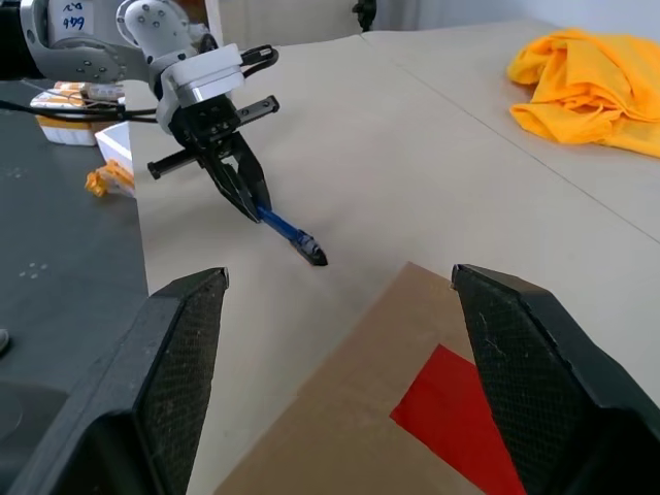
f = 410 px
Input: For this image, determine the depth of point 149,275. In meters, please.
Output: 0.294 m from the camera.
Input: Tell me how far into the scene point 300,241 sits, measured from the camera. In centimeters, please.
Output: That's 30.3 cm.
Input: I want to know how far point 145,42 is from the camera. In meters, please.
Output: That's 0.293 m.
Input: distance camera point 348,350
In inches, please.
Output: 7.2 in, roughly.
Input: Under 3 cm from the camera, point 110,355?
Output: No
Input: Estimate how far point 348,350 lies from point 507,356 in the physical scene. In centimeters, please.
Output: 11.2 cm or so.
